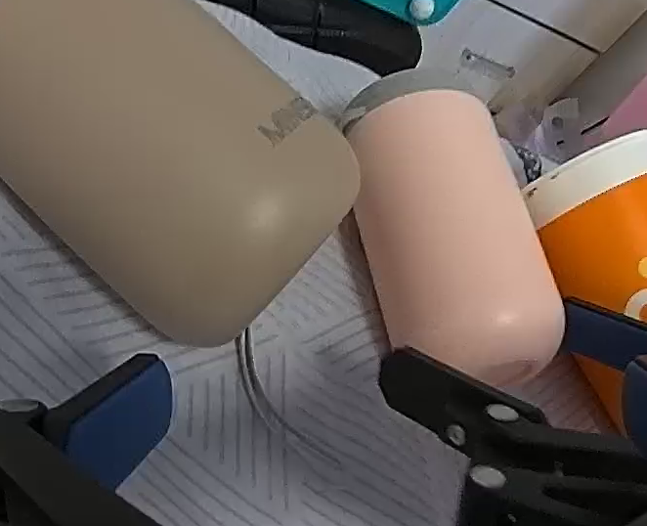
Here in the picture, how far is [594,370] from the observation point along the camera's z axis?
288 mm

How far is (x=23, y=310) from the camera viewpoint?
190 mm

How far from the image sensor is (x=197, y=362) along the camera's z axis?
213mm

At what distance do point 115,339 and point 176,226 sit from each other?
5.0cm

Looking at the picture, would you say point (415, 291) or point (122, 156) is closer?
point (122, 156)

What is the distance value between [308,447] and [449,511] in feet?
0.174

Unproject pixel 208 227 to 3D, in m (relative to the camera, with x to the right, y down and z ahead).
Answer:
(-0.027, -0.008, 0.170)

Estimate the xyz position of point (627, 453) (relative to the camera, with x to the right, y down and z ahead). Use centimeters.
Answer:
(6.4, 4.2, 14.3)

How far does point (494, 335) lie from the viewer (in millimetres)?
222

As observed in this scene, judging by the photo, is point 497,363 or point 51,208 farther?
point 497,363

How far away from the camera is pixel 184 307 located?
0.184m

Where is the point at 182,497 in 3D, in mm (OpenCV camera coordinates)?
(-38, 63, 187)

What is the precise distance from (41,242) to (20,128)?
44 mm

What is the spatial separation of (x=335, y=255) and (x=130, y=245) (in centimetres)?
10.3

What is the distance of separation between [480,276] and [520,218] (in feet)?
0.100

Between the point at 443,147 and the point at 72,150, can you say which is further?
the point at 443,147

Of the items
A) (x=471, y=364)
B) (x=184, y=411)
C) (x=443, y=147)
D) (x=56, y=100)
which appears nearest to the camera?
(x=56, y=100)

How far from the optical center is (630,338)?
8.96 inches

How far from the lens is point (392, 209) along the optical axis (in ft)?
0.801

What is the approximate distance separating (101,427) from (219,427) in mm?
91

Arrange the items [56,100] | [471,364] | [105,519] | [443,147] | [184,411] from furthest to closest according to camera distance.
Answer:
[443,147], [471,364], [184,411], [56,100], [105,519]

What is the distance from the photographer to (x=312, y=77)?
0.317 metres

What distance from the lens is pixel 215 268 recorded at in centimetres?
17.4
